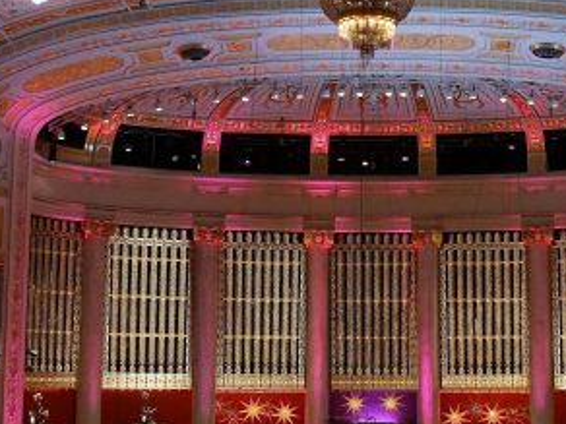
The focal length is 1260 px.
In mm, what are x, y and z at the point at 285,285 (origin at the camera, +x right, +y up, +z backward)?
(84, -1875, -32101)

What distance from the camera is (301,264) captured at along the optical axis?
1271 inches

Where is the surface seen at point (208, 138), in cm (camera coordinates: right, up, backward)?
(-188, 187, -3205)

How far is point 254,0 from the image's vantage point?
832 inches

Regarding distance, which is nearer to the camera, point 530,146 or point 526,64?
point 526,64

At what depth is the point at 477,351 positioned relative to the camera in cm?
3153

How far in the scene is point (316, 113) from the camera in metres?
31.9

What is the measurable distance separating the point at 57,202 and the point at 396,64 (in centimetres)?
934

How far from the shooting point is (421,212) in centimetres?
3205

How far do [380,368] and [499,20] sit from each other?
12.4 metres

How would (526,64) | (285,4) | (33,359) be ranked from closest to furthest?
(285,4)
(526,64)
(33,359)

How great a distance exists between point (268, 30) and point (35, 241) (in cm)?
976

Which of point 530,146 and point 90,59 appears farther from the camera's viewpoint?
point 530,146

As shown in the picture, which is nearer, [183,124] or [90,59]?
[90,59]

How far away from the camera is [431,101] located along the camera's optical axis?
31.1m

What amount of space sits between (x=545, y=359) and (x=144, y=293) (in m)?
10.0

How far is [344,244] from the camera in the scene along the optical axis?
32.3 meters

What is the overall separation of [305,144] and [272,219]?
2.26 metres

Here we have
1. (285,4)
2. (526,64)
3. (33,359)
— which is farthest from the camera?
(33,359)

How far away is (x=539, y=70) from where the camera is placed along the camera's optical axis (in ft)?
83.2

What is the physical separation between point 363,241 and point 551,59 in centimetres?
915

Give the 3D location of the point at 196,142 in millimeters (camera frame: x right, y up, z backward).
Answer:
(-2189, 1784, -32280)

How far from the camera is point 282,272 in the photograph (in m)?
32.2
